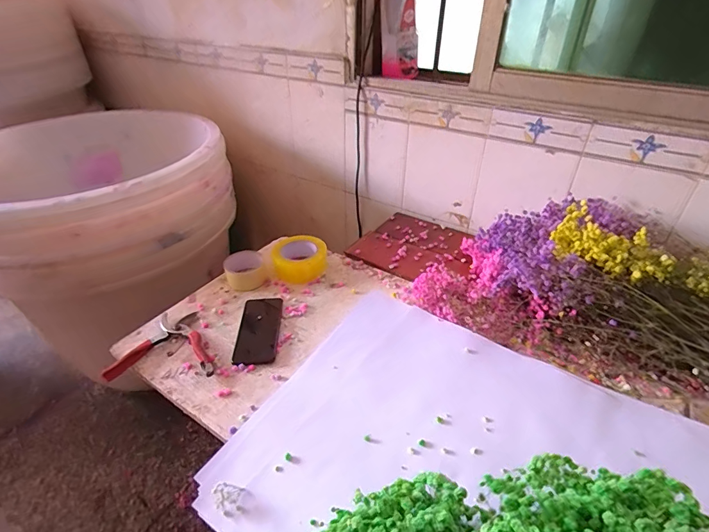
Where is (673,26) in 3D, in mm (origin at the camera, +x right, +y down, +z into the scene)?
(570, -428, 700)

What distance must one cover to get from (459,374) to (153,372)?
519 millimetres

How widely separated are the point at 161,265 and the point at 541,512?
0.939m

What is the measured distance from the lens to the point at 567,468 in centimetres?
42.8

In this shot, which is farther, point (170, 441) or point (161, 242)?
point (170, 441)

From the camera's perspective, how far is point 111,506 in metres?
1.089

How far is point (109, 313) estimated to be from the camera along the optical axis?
3.380 ft

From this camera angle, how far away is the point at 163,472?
115.5 cm

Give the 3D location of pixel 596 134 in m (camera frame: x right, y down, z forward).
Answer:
(0.482, -0.262, 0.780)

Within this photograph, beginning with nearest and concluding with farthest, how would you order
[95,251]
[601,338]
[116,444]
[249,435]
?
[249,435]
[601,338]
[95,251]
[116,444]

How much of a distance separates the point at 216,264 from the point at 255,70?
0.647 m

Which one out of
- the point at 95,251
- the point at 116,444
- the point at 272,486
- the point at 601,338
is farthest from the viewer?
the point at 116,444

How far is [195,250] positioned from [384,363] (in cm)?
67.0

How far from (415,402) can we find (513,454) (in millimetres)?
147

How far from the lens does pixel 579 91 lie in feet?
2.509

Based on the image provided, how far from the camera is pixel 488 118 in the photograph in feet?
2.905

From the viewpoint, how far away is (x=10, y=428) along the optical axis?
132.0 cm

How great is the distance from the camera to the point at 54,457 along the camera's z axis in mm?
1202

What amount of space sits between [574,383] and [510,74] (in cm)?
63.3

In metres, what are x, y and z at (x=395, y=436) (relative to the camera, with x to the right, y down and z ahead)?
(0.058, 0.242, 0.557)

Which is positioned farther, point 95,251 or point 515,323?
point 95,251

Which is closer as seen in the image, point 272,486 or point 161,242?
point 272,486

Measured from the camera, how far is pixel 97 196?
83.1cm
